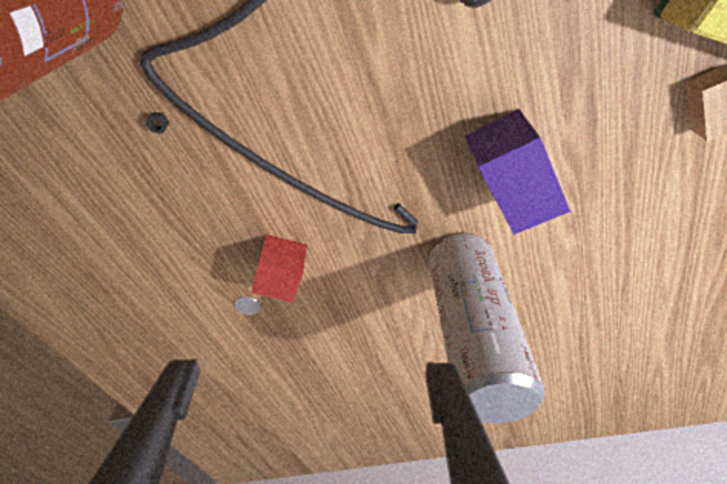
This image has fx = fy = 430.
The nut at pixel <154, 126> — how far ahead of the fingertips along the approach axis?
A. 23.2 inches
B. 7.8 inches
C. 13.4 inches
B
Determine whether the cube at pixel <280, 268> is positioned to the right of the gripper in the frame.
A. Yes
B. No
B
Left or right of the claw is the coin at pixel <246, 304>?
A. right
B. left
B
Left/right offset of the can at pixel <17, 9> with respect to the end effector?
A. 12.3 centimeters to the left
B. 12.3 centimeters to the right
A
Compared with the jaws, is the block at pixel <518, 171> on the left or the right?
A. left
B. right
B
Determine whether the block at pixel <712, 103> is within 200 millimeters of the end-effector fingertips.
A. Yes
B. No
B
